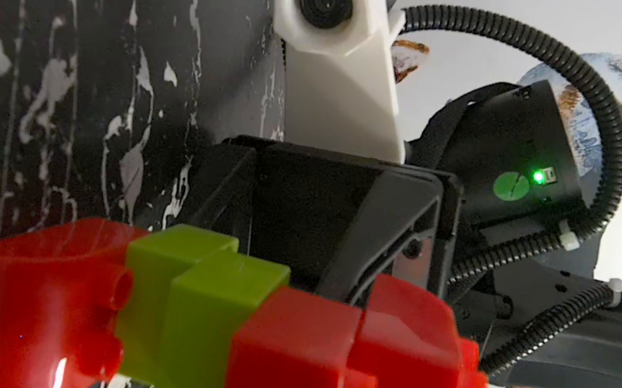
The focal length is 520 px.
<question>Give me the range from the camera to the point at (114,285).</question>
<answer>10.8 centimeters</answer>
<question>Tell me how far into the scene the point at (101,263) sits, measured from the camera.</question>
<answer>10.8 centimeters</answer>
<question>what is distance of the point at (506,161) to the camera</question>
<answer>23.1 centimeters</answer>
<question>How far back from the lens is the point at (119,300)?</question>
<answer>11.0 centimeters</answer>
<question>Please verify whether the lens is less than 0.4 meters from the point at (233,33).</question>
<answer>Yes</answer>
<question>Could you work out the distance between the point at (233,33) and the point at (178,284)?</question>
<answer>13.9 centimeters</answer>
